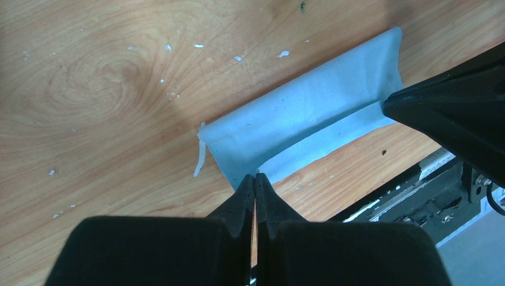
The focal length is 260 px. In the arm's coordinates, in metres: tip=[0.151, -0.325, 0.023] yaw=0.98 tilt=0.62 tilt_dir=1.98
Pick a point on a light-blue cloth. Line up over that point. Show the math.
Light-blue cloth: pixel (290, 127)
Spot straight below the gripper: (249, 168)
Error right in the picture: about 0.027 m
Error up in the picture: about 0.025 m
Picture right, in the arm's axes = (cos(yaw), sin(yaw)) = (cos(0.98), sin(0.98)) = (0.557, 0.830)
Picture up, in the arm's axes = (-sin(yaw), cos(yaw)) = (-0.830, 0.557)
Move = error right * picture right + error up * picture up = 0.027 * (0.557, 0.830) + 0.025 * (-0.830, 0.557) = (-0.006, 0.036) m
New position = tip + move = (0.151, -0.325) + (-0.006, 0.036) = (0.145, -0.289) m
Length of the move = sqrt((-0.006)^2 + 0.036^2) = 0.036 m
Lined up before the move (within 0.02 m)? 0.036 >= 0.02, so no
